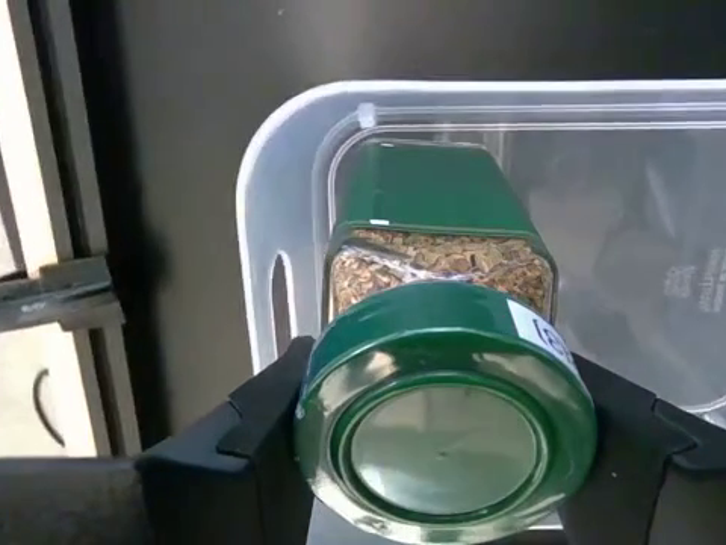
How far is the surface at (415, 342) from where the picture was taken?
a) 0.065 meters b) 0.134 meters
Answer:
a) 0.065 meters
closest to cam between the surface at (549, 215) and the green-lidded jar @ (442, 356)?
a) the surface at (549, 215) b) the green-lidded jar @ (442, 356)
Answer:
b) the green-lidded jar @ (442, 356)
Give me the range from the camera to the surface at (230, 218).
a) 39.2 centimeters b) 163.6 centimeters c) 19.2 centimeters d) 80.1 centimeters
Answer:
c) 19.2 centimeters
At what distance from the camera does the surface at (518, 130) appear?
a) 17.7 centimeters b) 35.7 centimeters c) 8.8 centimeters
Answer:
a) 17.7 centimeters
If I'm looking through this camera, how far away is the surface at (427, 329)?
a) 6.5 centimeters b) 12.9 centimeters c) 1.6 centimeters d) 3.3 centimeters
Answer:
a) 6.5 centimeters
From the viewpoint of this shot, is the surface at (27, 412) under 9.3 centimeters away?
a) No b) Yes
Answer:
a) No
